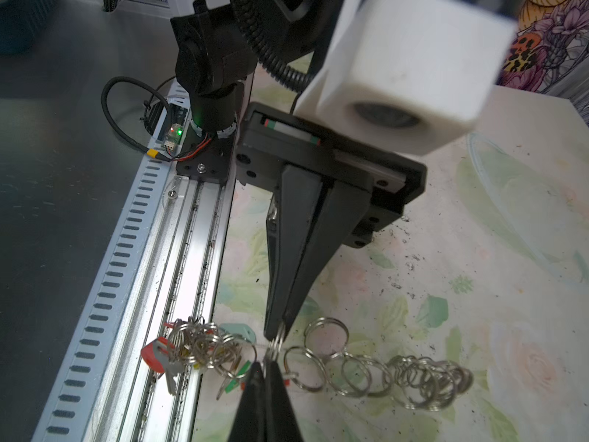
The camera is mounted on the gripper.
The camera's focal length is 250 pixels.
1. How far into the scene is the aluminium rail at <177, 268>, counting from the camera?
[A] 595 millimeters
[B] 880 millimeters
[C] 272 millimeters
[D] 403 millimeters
[C] 272 millimeters
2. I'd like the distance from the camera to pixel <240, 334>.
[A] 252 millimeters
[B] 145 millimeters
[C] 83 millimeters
[A] 252 millimeters
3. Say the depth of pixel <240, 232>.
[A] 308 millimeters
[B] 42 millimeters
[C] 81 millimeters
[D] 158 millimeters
[A] 308 millimeters
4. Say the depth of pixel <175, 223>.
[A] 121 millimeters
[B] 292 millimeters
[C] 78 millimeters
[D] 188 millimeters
[B] 292 millimeters
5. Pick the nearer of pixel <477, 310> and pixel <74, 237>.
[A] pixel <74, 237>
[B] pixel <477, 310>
[A] pixel <74, 237>
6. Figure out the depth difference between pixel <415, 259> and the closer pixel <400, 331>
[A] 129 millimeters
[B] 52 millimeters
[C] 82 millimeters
[B] 52 millimeters
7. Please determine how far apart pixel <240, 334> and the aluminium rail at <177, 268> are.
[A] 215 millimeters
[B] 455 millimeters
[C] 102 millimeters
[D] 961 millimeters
[C] 102 millimeters
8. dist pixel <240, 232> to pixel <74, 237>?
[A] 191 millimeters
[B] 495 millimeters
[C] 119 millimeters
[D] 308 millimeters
[A] 191 millimeters
